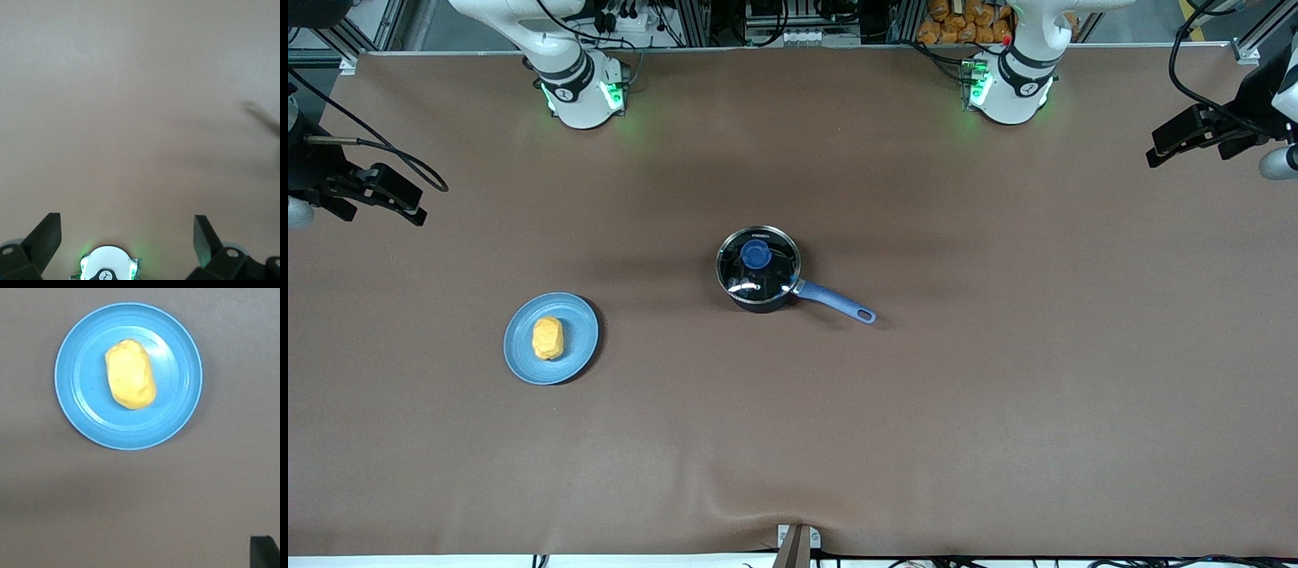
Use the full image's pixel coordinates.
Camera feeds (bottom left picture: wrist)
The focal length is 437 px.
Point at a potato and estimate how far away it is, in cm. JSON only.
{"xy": [128, 373], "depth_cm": 55.6}
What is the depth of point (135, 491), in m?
0.614
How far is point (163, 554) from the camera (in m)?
0.619
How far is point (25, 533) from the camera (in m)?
0.615
